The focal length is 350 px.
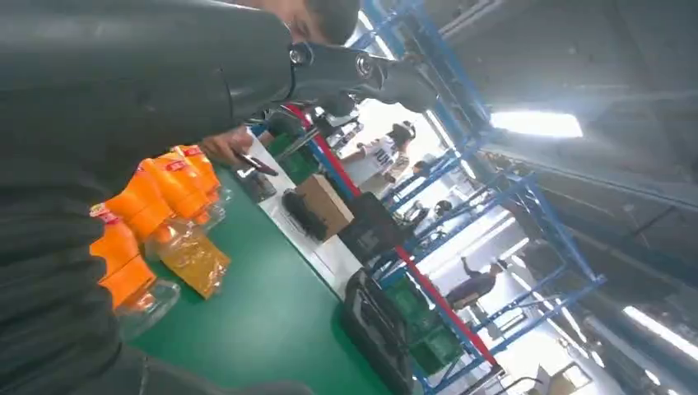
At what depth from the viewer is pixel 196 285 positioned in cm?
46.6

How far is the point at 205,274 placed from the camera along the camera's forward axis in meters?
0.501

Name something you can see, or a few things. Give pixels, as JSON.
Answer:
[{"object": "orange bottles", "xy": [152, 206]}]

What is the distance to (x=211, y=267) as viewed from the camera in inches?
20.51

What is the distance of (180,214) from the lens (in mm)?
492

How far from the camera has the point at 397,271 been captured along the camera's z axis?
2.438 metres
